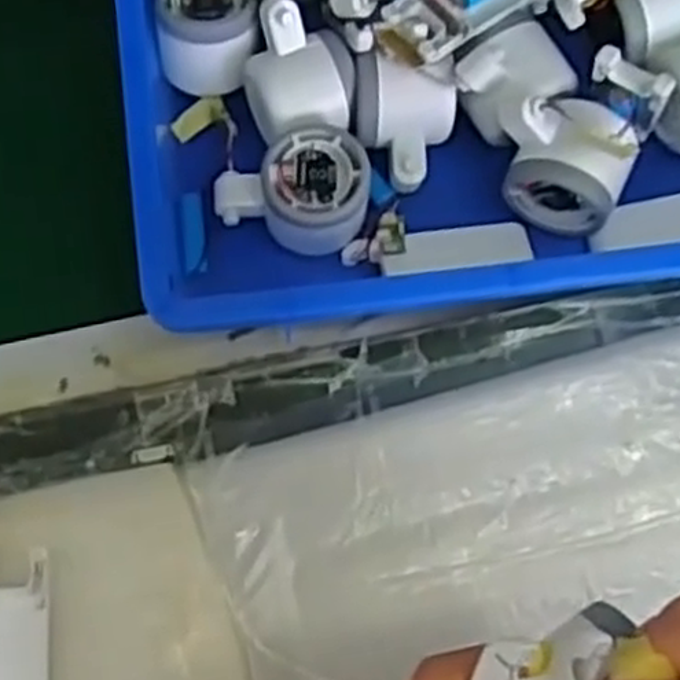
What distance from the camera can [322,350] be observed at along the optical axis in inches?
22.35

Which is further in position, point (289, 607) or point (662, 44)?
point (662, 44)

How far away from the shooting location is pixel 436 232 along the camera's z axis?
1.882ft

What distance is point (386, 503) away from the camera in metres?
0.54

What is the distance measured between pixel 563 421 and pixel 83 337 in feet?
0.89

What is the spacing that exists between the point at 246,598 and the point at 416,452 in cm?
12.0

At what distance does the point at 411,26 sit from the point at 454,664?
361 millimetres

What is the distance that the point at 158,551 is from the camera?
20.38 inches

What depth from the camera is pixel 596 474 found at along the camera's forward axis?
0.55 meters

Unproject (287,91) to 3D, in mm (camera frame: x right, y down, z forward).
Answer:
(-30, -137, 558)

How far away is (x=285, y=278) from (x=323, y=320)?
0.03 metres

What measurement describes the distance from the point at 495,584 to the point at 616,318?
0.16 metres

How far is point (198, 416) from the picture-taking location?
0.56 m

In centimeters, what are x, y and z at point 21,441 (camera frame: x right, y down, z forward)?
(-17.8, 5.7, 54.4)

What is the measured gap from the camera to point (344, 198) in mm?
540

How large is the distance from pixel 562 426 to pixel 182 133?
10.83 inches

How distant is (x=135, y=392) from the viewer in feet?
1.82

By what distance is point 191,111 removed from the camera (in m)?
0.59

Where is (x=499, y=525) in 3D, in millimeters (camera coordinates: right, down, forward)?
(83, 99, 547)
